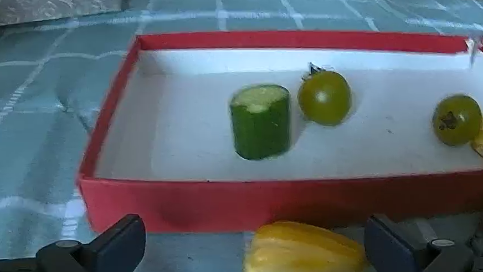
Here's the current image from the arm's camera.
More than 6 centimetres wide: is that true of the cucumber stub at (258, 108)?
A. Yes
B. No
B. No

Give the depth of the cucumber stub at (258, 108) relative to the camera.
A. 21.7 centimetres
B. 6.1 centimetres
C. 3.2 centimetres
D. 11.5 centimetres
A. 21.7 centimetres

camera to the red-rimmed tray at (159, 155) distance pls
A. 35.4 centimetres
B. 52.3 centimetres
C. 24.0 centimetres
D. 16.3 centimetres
C. 24.0 centimetres

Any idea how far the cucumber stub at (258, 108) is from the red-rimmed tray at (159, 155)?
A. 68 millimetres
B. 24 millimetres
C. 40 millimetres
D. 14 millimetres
A. 68 millimetres

